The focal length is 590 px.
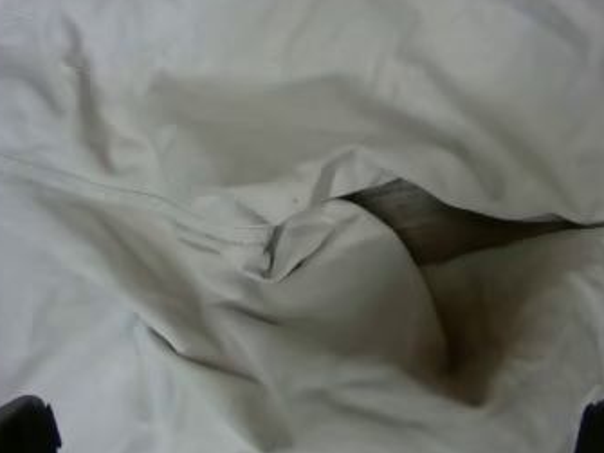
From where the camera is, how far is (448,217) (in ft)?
0.893

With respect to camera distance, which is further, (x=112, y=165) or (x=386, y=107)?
(x=112, y=165)

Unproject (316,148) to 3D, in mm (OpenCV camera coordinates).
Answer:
(7, -38, 285)

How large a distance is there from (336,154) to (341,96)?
2.7 cm

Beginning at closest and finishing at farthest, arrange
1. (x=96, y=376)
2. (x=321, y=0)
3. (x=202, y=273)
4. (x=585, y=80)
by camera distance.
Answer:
(x=585, y=80)
(x=321, y=0)
(x=202, y=273)
(x=96, y=376)

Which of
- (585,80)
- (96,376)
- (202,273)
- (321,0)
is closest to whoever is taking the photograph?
(585,80)

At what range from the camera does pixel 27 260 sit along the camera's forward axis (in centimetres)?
33.8

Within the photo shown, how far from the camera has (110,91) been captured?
0.309 meters

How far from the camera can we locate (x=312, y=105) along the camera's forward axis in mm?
282

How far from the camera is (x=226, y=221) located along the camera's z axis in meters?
0.300

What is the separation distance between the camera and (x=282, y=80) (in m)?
0.284

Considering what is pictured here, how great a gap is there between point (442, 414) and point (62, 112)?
0.808ft

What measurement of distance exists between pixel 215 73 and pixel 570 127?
0.555ft

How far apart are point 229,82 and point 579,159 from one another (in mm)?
168

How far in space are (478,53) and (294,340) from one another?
15.6 centimetres

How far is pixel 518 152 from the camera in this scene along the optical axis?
0.854 ft

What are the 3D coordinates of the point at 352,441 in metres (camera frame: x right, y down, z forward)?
(0.022, 0.094, 0.257)

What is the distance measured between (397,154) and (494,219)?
0.177ft

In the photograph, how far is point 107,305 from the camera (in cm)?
32.7

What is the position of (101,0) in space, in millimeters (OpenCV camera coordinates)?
(-103, -117, 302)

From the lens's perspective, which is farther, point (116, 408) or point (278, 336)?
point (116, 408)

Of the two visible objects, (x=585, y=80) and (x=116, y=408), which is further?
(x=116, y=408)

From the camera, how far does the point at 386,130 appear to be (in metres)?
0.274
